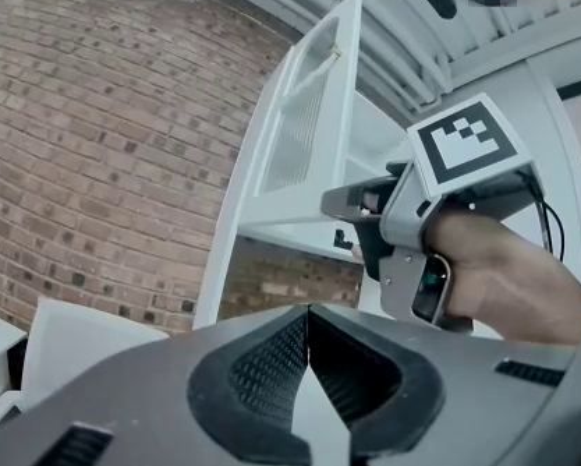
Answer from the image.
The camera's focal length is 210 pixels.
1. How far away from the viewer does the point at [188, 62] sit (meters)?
0.679 meters
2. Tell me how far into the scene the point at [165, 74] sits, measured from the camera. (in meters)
0.638 meters
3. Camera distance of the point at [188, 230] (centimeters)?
70.9 centimeters
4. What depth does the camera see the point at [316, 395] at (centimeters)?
64.3 centimeters
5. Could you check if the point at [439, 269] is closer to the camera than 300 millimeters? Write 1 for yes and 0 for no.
1
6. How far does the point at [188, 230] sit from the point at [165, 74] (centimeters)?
63.4 centimeters
